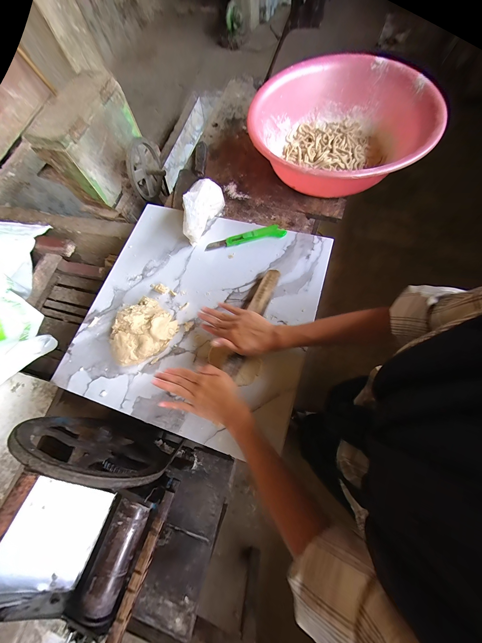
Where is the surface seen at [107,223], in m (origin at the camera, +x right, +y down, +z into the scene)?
(-0.525, -0.384, 0.880)

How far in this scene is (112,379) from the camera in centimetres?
46.7

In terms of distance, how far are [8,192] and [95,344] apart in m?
1.257

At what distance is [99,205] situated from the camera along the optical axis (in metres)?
0.837

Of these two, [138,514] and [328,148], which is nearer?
[138,514]

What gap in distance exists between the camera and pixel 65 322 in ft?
3.171

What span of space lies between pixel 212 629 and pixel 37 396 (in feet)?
2.662

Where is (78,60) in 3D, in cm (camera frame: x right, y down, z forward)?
(-83.9, -134.9, 115.8)

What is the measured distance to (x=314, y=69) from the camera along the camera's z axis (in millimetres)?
575

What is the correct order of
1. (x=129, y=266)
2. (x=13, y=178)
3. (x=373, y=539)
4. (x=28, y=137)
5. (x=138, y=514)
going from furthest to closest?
(x=13, y=178)
(x=28, y=137)
(x=129, y=266)
(x=138, y=514)
(x=373, y=539)

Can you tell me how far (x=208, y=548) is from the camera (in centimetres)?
54.6

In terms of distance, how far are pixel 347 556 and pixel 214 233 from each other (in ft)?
1.949

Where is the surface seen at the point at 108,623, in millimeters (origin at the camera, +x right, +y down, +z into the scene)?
(-197, 451, 335)

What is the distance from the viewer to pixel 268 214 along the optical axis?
1.881ft

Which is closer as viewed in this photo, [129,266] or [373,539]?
[373,539]

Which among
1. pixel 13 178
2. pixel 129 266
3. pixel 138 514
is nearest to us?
pixel 138 514

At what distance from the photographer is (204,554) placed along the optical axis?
537 mm

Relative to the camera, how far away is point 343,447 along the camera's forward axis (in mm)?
418

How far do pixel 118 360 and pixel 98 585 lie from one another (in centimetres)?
34.3

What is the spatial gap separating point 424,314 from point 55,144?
0.992 m

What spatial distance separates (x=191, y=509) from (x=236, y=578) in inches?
28.30

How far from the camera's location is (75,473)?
1.002 feet

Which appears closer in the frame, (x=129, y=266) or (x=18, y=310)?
(x=129, y=266)
